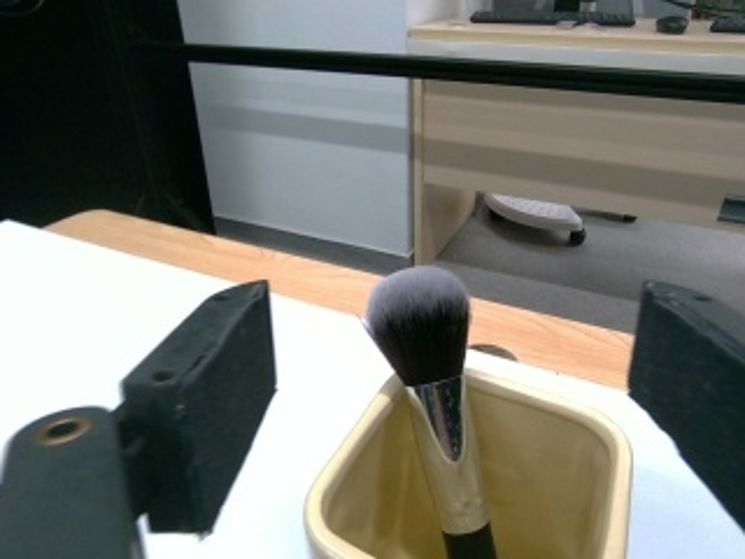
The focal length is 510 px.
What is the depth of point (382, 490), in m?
0.183
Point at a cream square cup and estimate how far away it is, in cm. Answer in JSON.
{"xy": [555, 450], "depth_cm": 17.6}
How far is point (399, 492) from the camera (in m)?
0.198
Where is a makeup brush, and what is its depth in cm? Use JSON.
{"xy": [417, 315], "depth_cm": 16.0}
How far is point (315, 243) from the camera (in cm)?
175.8
